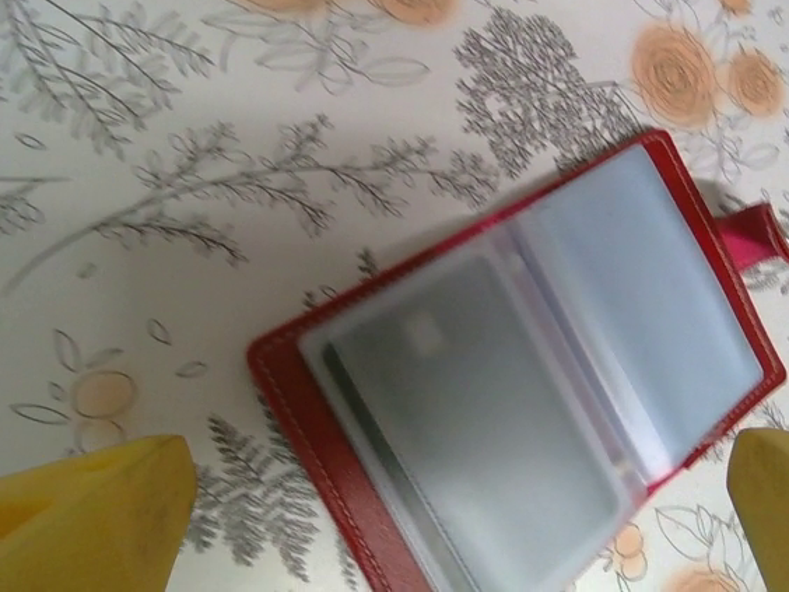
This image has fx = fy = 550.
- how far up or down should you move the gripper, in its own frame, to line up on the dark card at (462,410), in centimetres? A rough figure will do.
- down: 3 cm
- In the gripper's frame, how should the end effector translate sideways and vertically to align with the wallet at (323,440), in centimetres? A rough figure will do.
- left: 3 cm; down: 3 cm
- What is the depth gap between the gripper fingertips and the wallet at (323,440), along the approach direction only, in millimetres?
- 34 mm
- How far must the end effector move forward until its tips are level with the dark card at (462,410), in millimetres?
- 46 mm
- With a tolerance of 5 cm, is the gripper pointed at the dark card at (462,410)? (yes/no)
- yes
